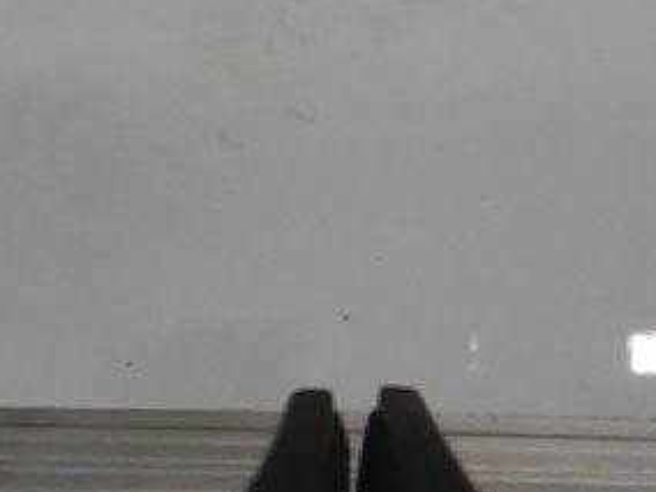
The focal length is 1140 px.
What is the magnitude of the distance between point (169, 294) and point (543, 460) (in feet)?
0.208

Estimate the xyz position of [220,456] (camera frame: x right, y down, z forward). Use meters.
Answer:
(-0.017, 0.033, 0.182)

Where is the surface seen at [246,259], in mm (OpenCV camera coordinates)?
(-13, 2, 181)

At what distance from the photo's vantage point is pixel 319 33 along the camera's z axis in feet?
0.592

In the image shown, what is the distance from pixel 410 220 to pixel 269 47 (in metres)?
0.036

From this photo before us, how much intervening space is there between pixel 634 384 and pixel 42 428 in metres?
0.093

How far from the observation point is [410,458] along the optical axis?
0.097 meters

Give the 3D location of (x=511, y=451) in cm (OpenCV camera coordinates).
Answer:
(2.8, 3.1, 17.9)

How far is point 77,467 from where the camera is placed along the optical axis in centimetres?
18.4

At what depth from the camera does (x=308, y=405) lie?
0.109 m

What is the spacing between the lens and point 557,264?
0.177 metres

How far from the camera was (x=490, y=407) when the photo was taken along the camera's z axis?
0.179 m

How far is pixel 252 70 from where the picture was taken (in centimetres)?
18.1

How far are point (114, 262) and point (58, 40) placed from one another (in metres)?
0.037

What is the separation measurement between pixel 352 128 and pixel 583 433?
0.194ft

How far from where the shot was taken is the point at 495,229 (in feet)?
0.584

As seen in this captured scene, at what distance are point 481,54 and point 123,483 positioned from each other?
8.8 centimetres

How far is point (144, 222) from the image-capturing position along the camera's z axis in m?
0.182
